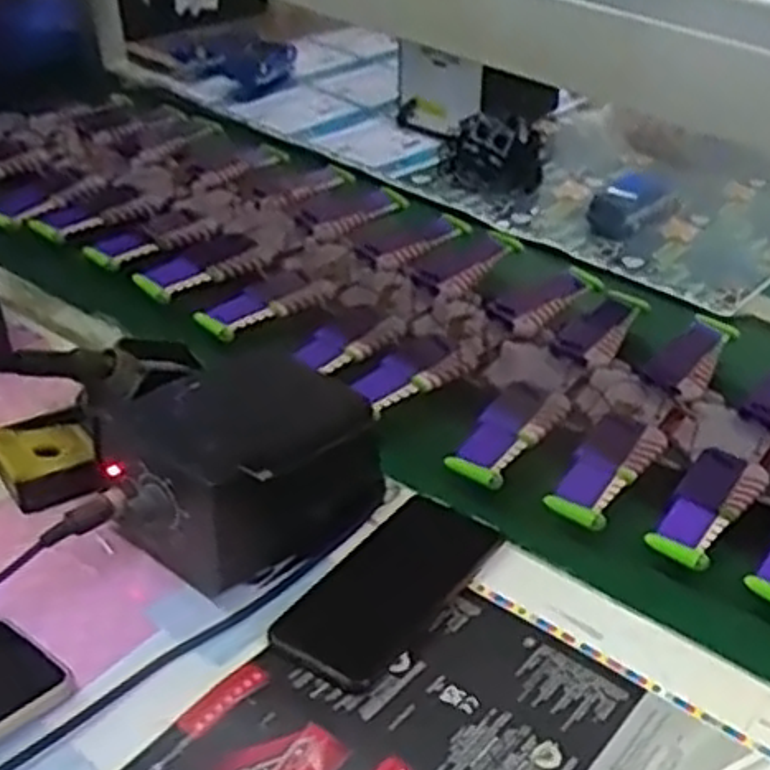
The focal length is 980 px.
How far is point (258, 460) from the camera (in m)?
0.604
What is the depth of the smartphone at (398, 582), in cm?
61.6
